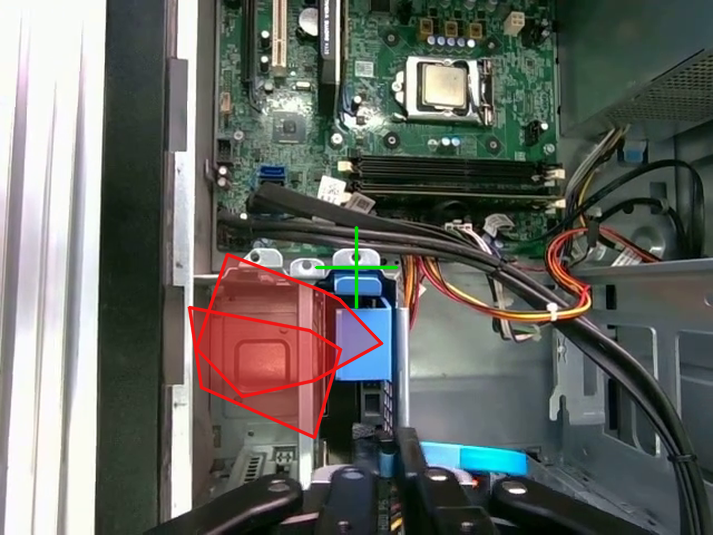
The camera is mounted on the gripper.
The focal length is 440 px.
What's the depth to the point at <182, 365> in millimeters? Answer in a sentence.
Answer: I'd say 143 mm.
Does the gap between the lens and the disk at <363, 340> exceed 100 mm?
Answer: Yes.
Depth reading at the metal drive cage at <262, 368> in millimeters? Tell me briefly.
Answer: Estimated at 306 mm.
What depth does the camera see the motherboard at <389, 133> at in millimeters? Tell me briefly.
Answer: Around 311 mm.
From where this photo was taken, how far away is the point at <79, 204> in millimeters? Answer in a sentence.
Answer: The camera is 301 mm from the point at <79, 204>.
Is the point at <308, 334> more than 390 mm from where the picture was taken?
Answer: No.
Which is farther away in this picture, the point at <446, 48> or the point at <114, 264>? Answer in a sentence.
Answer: The point at <446, 48>, it's more distant.
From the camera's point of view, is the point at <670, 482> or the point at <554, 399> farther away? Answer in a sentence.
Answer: It would be the point at <554, 399>.
